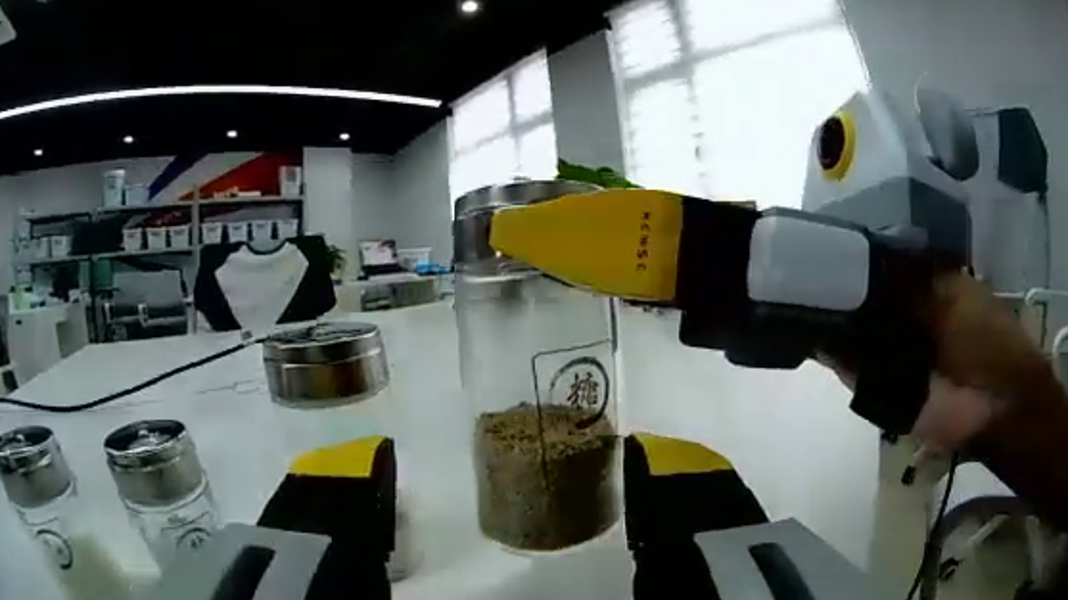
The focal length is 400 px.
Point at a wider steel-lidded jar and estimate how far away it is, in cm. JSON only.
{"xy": [535, 347], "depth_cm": 11.0}
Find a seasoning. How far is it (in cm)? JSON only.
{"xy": [545, 462], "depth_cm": 10.6}
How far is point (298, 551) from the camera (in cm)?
5.2
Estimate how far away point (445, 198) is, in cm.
451.9
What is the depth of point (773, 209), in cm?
8.0
